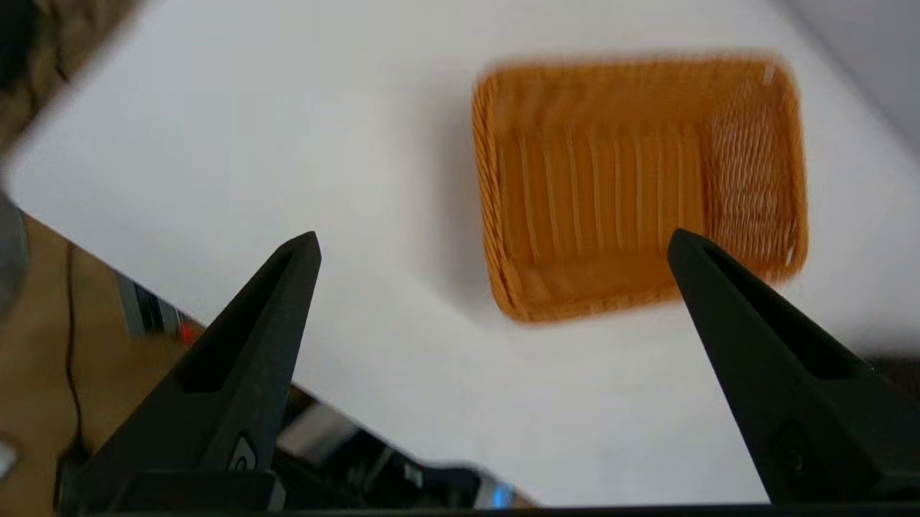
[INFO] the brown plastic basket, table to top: 89 mm
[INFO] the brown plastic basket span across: 190 mm
